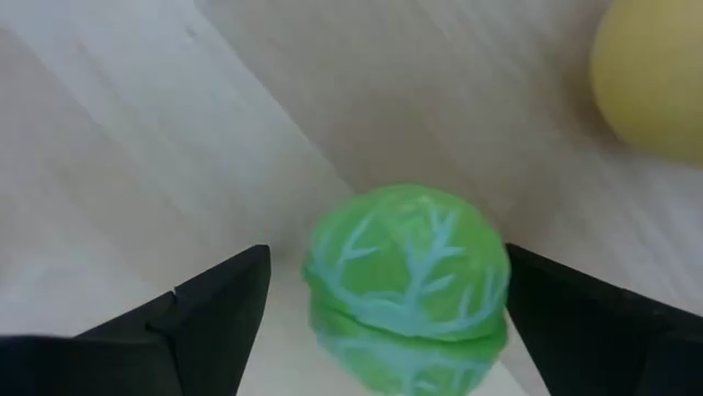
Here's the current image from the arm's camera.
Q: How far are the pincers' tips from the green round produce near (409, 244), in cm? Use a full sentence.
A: The green round produce near (409, 244) is located 3.8 cm from the end effector's fingertips.
